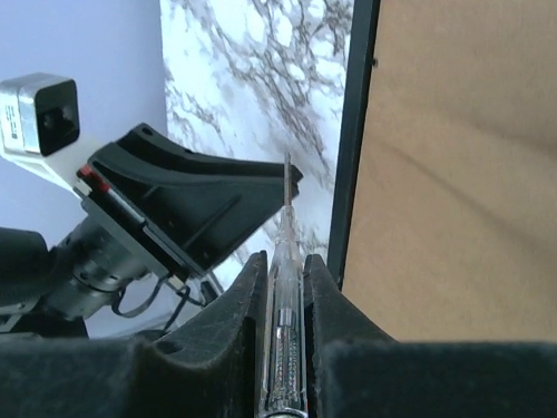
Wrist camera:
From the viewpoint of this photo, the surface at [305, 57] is 301 millimeters away.
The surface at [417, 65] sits 203 millimeters from the camera.
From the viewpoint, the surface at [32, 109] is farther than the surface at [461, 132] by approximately 64 millimeters.
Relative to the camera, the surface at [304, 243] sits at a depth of 366 millimeters.
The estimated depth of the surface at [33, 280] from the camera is 296 millimeters.
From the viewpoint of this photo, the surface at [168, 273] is 278 millimeters away.
